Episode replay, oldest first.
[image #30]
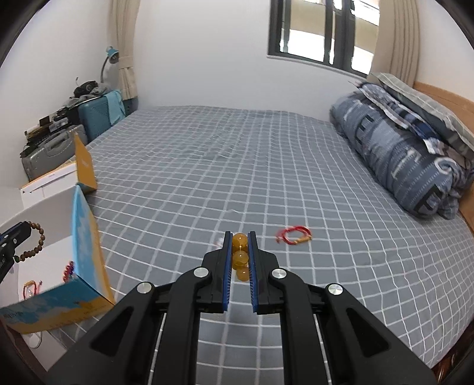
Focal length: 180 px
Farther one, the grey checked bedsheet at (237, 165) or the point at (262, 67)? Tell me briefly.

The point at (262, 67).

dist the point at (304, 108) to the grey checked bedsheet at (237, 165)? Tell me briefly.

Best guess: 76.0 centimeters.

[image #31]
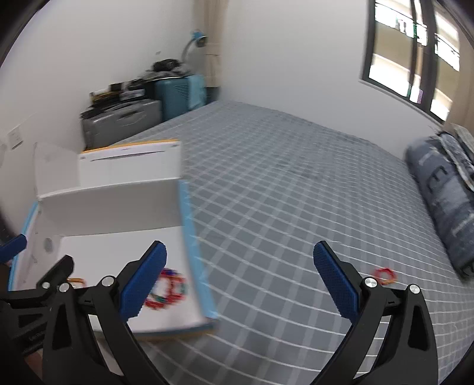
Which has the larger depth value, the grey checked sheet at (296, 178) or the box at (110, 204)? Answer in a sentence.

The grey checked sheet is deeper.

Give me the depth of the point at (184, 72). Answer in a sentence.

It's about 94.3 centimeters away.

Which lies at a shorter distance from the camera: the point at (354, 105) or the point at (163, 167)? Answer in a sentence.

The point at (163, 167) is nearer the lens.

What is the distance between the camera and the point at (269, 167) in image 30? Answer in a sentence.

Its depth is about 64.1 centimeters.

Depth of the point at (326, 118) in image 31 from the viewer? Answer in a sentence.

The depth is 101.3 centimeters.

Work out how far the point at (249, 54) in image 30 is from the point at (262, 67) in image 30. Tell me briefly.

~12.2 centimeters

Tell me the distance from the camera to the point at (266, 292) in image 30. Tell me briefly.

Depth: 6.5 centimeters.

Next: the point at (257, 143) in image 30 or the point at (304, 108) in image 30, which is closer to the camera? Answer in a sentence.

The point at (257, 143) in image 30 is closer to the camera.

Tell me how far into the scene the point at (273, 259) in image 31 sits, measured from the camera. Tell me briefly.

Depth: 32.9 centimeters.

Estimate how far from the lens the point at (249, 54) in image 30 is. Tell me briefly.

Somewhere near 89.9 centimeters.

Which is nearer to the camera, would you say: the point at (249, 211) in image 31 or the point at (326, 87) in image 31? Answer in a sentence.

The point at (249, 211) in image 31 is closest.

